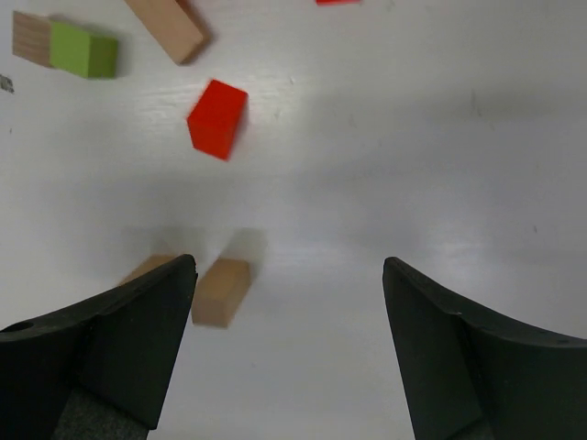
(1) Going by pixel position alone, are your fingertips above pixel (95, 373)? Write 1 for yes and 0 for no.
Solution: 1.
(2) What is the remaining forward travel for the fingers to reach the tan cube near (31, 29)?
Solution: 5.3 inches.
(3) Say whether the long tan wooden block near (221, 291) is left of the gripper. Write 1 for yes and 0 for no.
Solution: 1
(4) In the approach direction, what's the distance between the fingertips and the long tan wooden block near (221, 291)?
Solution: 1.2 inches.
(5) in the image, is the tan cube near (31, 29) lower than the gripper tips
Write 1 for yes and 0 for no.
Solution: 0.
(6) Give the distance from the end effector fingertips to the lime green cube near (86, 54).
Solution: 6.9 inches.
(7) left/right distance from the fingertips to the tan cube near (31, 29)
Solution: Left 6.0 inches.
